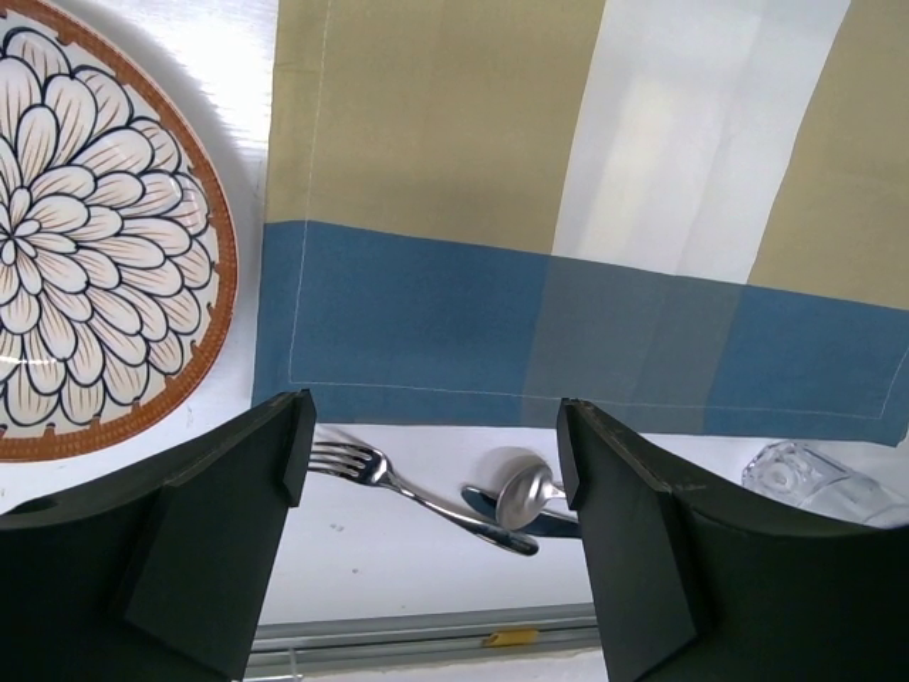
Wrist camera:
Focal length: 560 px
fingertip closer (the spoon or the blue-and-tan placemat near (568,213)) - The blue-and-tan placemat
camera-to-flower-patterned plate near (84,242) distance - 0.258 m
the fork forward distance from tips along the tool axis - 0.078 m
